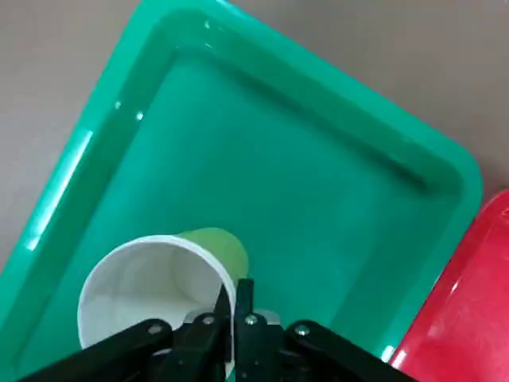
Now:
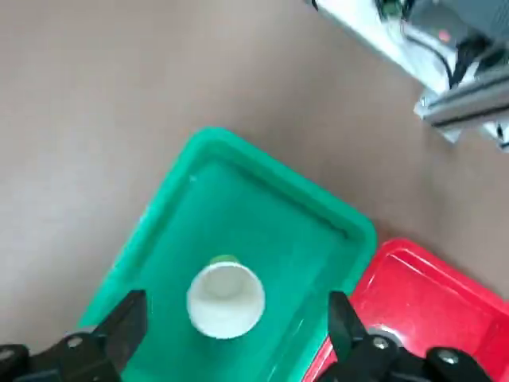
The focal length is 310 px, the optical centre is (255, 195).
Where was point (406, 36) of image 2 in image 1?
out of view
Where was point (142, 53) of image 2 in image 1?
out of view
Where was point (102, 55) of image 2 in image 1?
out of view
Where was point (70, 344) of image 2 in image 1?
on the gripper
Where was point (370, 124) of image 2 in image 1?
out of view
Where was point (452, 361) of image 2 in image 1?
on the gripper
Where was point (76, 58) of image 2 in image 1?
out of view
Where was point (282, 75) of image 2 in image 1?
out of view
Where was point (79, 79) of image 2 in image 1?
out of view
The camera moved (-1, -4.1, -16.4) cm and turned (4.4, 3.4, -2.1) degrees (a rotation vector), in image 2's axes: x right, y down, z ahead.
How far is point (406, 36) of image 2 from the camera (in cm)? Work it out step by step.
Same point in image 1: out of view, so can't triangulate
Depth ≈ 39.7 cm
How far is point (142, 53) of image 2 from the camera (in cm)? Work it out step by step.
Same point in image 1: out of view, so can't triangulate
Depth ≈ 37.1 cm
